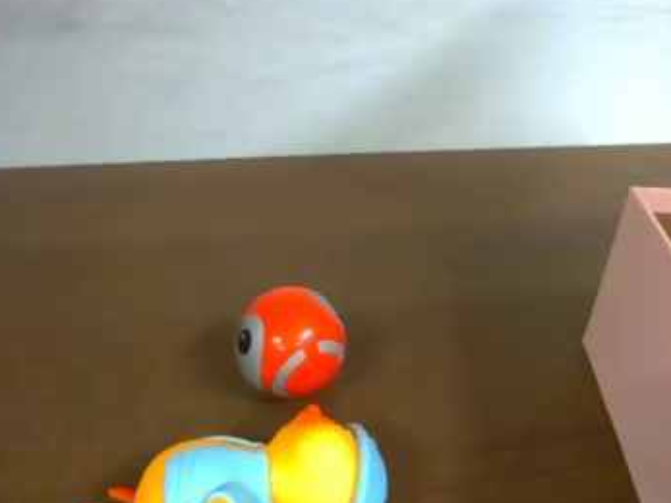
[request] is the red ball thinner than 10 cm across
[reply] yes
[request] Please tell me the depth of the red ball as seen from the camera. Use centimeters. Reply in plain English.
[reply] Roughly 31.0 cm from the viewpoint.
